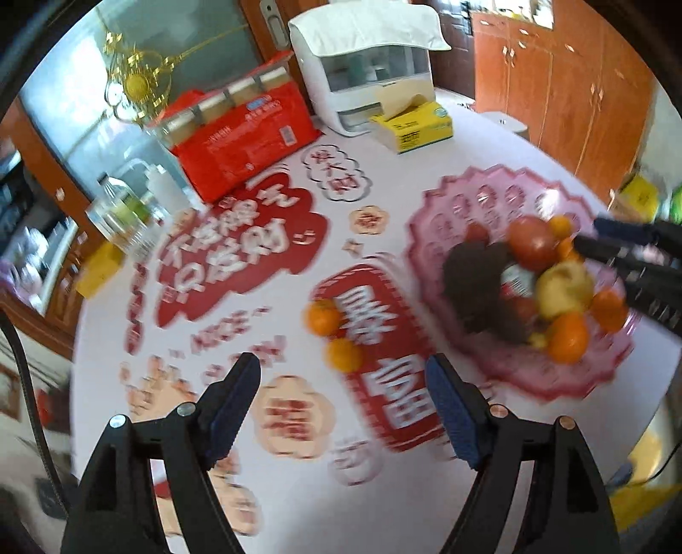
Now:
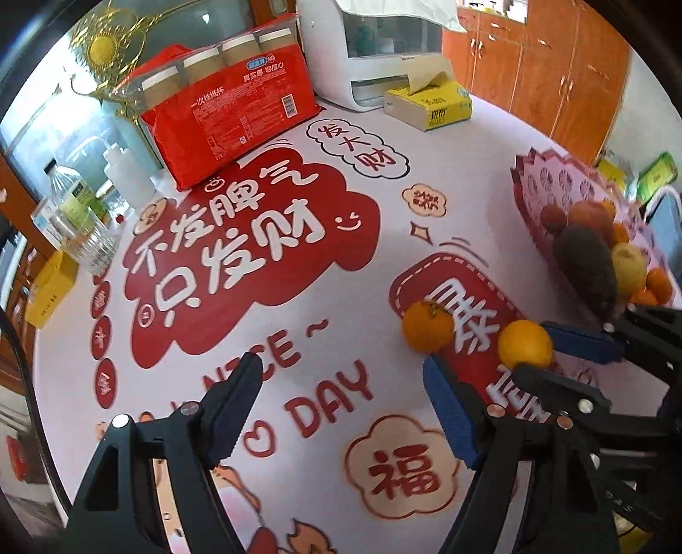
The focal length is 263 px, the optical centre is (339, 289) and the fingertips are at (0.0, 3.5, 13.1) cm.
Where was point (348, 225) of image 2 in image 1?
[304, 240]
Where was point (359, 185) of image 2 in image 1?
[323, 207]
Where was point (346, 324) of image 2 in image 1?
[281, 311]
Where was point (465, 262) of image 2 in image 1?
[379, 273]
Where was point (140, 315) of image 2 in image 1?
[163, 293]
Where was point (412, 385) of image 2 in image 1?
[310, 358]
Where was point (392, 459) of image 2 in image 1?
[282, 406]
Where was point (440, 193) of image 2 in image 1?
[386, 213]
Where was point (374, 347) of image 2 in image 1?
[294, 328]
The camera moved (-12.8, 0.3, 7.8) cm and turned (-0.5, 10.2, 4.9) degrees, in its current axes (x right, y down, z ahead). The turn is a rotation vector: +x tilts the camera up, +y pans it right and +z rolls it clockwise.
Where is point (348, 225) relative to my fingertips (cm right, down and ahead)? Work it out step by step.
Same point in image 1: (304, 240)
Lens distortion: small
Without the rotation = (304, 240) rotated by (0.5, -10.2, -4.9) degrees = (250, 241)
Disparity in x = 250 - 348 = -98 px
Pixels from centre = 250 - 339 = -89 px
Depth = (focal length × move right - pixels from centre × move ahead) / disparity = (263 × (-12.8) - (-89) × 7.8) / (-98) = (-3366.4 - (-694.2)) / (-98) = -2672.2 / (-98) = 27.3 cm
Right of the camera ≈ 1.0 cm
Down from the camera ≈ -6.8 cm
From the fingertips = (right, down, depth) - fingertips = (1.0, -6.8, 27.3) - (0.0, 3.5, 13.1) = (1.0, -10.3, 14.2) cm
Between the fingers? no
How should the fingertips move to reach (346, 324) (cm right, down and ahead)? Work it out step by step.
Same point in image 1: (281, 311)
Lens distortion: small
Without the rotation = (281, 311) rotated by (0.5, -10.2, -4.9) degrees = (232, 317)
Disparity in x = 232 - 346 = -114 px
Pixels from centre = 232 - 339 = -107 px
Depth = (focal length × move right - pixels from centre × move ahead) / disparity = (263 × (-12.8) - (-107) × 7.8) / (-114) = (-3366.4 - (-834.6)) / (-114) = -2531.8 / (-114) = 22.2 cm
Right of the camera = (x - centre x) × depth / focal length = (346 - 339) × 22.2 / 263 = 0.6 cm
Down from the camera = (y - centre y) × depth / focal length = (324 - 289) × 22.2 / 263 = 3.0 cm
From the fingertips = (right, down, depth) - fingertips = (0.6, 3.0, 22.2) - (0.0, 3.5, 13.1) = (0.6, -0.5, 9.1) cm
Between the fingers? no
